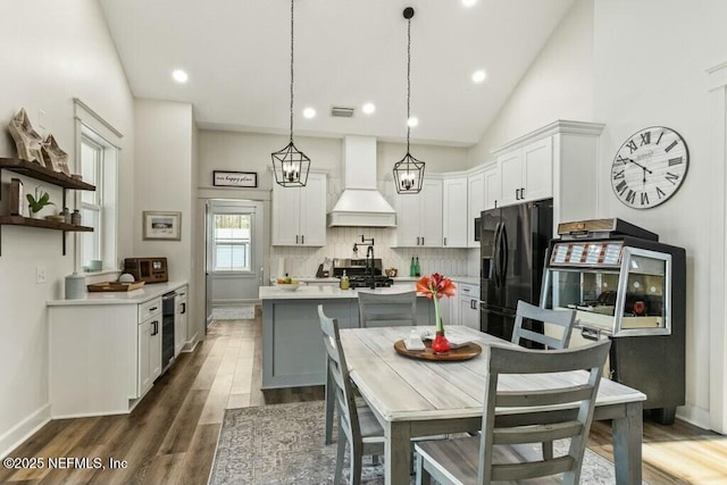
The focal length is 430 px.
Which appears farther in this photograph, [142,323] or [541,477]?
[142,323]

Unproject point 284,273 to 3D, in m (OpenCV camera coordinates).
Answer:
(-1.20, 0.46, 6.47)

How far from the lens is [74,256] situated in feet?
12.3

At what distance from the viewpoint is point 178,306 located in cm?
499

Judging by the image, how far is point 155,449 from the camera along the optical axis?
2836mm

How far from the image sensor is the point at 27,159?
113 inches

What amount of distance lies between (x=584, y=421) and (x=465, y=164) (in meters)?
6.34

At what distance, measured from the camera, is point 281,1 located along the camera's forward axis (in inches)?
179

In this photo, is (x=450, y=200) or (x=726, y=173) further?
(x=450, y=200)

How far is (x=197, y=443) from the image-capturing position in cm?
293

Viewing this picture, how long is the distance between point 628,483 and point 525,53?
5.18m

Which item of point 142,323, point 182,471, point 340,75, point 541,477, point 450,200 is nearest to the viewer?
point 541,477

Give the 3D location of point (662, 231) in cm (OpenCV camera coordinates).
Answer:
(249, -9, 355)

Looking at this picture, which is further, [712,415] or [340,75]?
[340,75]

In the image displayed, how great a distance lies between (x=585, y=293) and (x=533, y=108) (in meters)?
2.85

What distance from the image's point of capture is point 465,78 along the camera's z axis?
577 cm

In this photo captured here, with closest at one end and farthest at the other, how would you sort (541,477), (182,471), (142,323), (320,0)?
(541,477), (182,471), (142,323), (320,0)

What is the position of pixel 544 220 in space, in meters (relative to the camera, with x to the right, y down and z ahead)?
(1.82, -0.22, 4.29)

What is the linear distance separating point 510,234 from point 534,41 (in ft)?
8.32

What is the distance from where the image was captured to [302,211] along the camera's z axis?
6.34 m

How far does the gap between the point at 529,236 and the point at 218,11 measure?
13.3 feet

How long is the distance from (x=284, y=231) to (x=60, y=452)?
3914 mm

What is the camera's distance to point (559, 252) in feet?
12.5
